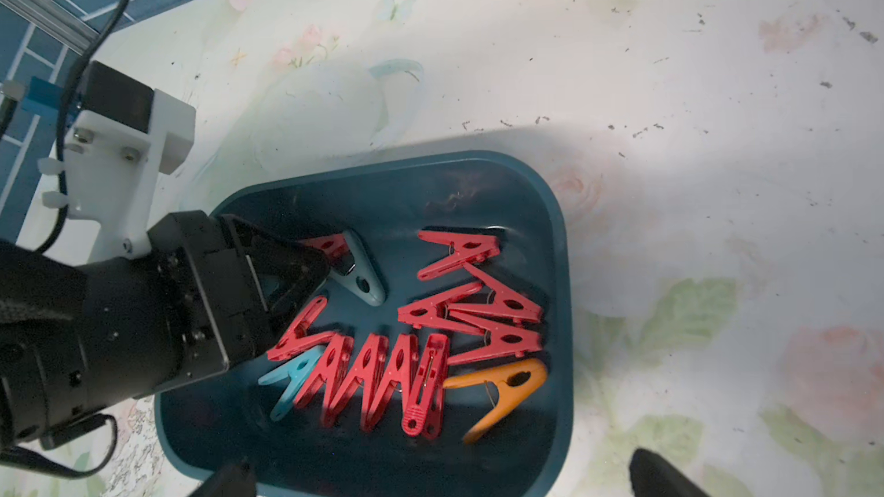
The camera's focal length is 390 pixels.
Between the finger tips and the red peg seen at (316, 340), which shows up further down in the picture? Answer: The finger tips
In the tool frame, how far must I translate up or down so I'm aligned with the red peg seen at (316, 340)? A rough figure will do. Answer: 88 mm down
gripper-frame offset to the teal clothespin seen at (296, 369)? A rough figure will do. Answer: 96 mm to the left, 104 mm down and 147 mm forward
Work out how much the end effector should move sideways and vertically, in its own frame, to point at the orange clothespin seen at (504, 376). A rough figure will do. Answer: 40 mm to the right and 69 mm down
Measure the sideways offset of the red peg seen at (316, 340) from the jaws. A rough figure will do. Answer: 83 mm to the left
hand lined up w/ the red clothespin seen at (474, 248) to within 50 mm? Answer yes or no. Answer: Yes
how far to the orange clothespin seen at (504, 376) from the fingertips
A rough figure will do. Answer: 132 mm
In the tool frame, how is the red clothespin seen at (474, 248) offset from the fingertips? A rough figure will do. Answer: 26 mm to the right, 26 mm down and 168 mm forward
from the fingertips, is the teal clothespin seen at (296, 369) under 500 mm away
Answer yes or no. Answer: Yes
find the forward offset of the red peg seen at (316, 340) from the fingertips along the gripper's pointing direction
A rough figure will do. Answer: 157 mm
